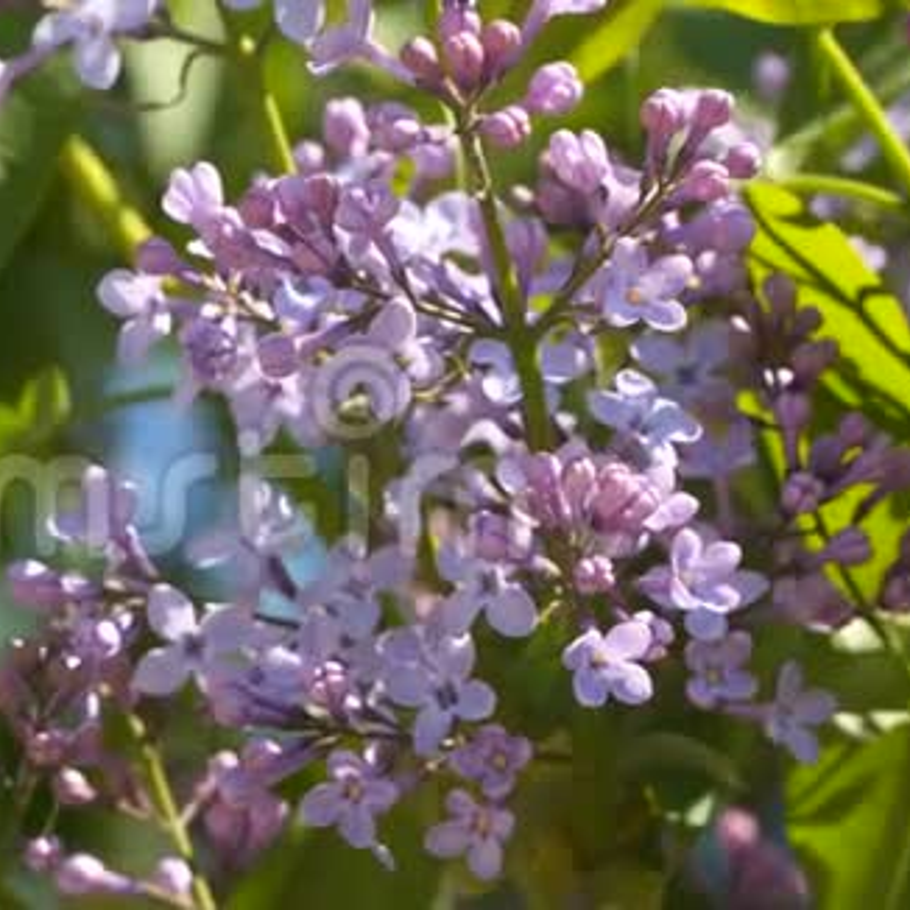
[request] Verify: width of the purple lilac blossom near column 612, row 665 > 1.1 in? Answer in JSON.
[reply] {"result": false}
[request] Let me check the distance from the purple lilac blossom near column 612, row 665 to the green stem near column 509, row 300. I need it in inches. Answer in JSON.
[reply] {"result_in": 2.0}
[request] What would you say the width of the individual lilac floret near column 704, row 584 is, in inches? Answer in JSON.
[reply] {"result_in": 0.6}
[request] How far from the camera would you say the individual lilac floret near column 704, row 584 is, in inches? Answer in JSON.
[reply] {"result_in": 23.1}
[request] From this vantage point, how far off is the green stem near column 509, row 300, in inches? Answer in JSON.
[reply] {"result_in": 23.6}
